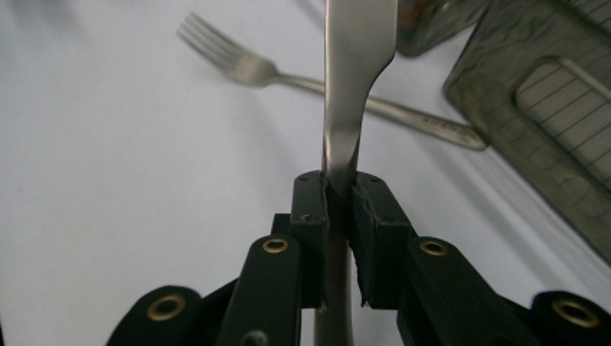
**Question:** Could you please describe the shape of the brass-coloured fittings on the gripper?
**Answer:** Round, like rings.

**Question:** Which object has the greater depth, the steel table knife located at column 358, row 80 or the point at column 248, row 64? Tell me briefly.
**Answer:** Farther: the point at column 248, row 64

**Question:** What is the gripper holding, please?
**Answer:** A metal table knife.

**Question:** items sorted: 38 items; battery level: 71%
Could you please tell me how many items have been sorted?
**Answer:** 38 items.

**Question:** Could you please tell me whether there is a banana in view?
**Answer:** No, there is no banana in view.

